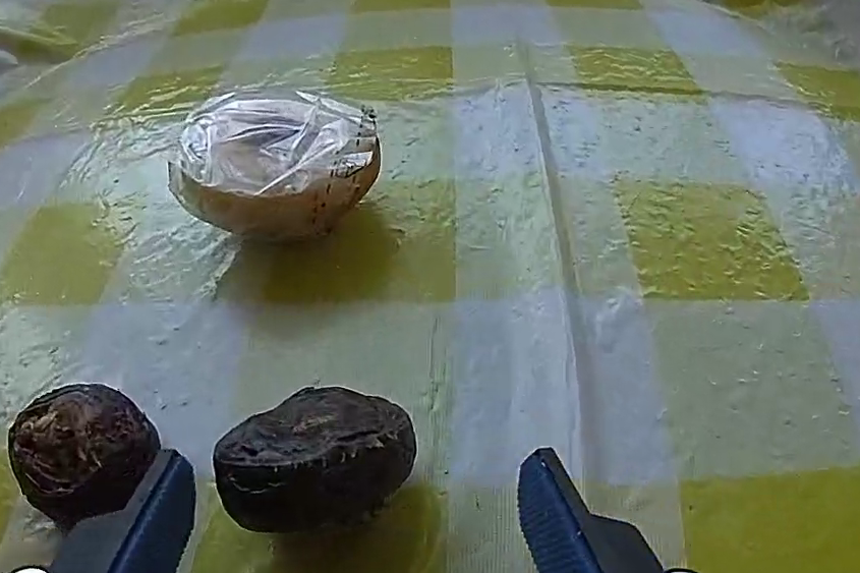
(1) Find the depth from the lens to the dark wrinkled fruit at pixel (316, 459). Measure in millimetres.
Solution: About 112 millimetres.
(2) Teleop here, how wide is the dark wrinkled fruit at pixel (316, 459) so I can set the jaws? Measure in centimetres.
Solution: Close to 4.0 centimetres.
